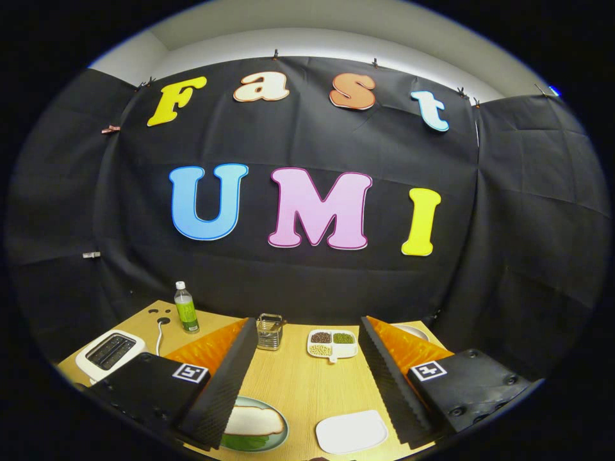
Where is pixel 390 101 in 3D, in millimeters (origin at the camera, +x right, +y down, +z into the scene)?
(349, -641, 685)

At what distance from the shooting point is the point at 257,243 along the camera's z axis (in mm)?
737

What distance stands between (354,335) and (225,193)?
0.726 meters

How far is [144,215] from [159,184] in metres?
0.170

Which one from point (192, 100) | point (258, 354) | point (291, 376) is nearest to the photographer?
point (291, 376)

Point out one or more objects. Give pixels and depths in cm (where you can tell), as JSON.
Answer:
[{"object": "round plate", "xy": [280, 442]}, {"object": "desk", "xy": [305, 384], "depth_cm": 38.4}]

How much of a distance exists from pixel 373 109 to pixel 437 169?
386mm

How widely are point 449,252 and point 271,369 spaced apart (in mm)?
853

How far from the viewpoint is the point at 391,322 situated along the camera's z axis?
2.571 feet

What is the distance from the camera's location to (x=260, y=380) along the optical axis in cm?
38.8

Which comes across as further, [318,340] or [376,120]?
[376,120]

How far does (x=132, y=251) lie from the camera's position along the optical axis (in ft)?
2.387

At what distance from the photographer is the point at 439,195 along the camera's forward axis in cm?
73.7

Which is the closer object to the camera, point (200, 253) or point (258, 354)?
point (258, 354)

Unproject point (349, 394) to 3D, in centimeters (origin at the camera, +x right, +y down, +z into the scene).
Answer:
(9.8, 44.3, 34.1)

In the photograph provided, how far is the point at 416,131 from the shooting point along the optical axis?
0.703 m

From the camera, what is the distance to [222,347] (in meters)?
0.095

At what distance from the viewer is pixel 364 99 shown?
68.1 cm
